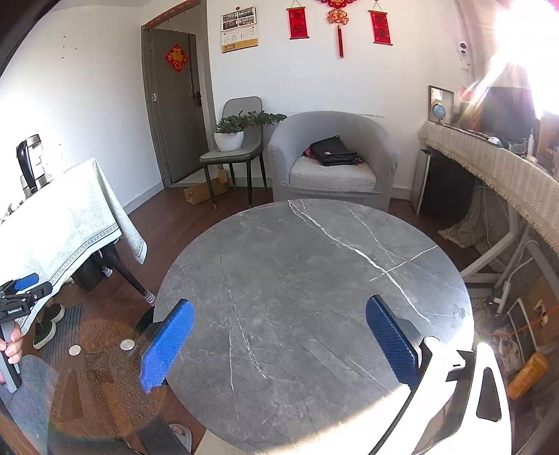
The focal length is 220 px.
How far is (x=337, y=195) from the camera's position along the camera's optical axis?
3.712 ft

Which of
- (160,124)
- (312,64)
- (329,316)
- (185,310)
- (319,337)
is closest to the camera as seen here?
(185,310)

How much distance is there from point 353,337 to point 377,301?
0.148 m

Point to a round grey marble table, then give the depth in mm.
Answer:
(315, 298), 265 mm

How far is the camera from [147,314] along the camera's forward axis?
1.675 ft

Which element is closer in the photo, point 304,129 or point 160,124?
point 304,129

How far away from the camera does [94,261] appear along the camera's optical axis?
94.5 cm

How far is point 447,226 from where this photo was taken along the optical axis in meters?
1.250

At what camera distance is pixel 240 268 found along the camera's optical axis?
1.061ft

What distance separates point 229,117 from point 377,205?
110.9 cm

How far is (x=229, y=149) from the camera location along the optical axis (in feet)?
4.809

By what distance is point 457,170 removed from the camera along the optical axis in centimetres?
109.6

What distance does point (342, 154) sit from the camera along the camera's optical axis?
1.229m

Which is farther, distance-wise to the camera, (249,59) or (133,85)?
(133,85)

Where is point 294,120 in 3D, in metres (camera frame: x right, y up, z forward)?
(0.101, 0.733, 1.338)

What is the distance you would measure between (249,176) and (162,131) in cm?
148.3

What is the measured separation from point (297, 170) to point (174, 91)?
2082 mm

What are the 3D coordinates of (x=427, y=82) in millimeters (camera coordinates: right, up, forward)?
(1120, 1121, 1051)
